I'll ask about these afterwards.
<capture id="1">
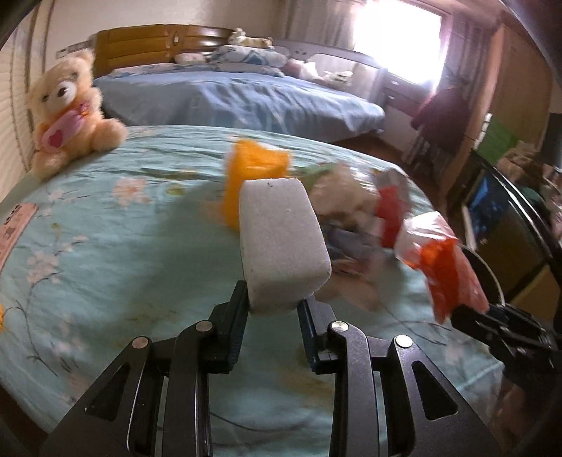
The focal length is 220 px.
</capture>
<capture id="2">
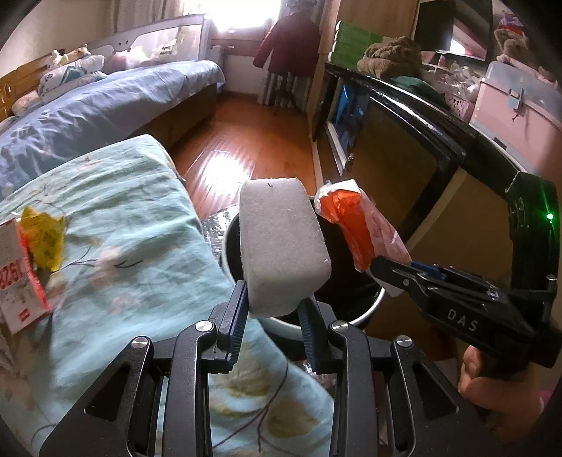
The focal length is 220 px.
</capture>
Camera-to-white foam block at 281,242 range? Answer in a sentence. Along the camera's viewing axis, the white foam block at 281,242 is 7.6 centimetres out.
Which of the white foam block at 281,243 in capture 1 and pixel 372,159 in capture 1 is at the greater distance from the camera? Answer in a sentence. Between the white foam block at 281,243 in capture 1 and pixel 372,159 in capture 1, the more distant from the lens is pixel 372,159 in capture 1.
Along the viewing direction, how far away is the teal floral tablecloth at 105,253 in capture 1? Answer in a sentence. The distance between the camera and the teal floral tablecloth at 105,253 in capture 1 comes out to 15.7 centimetres.
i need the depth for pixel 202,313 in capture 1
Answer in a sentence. From where the picture was taken, pixel 202,313 in capture 1 is about 14.4 centimetres away.
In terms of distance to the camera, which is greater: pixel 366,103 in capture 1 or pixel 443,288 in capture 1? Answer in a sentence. Out of pixel 366,103 in capture 1 and pixel 443,288 in capture 1, the one further from the camera is pixel 366,103 in capture 1.
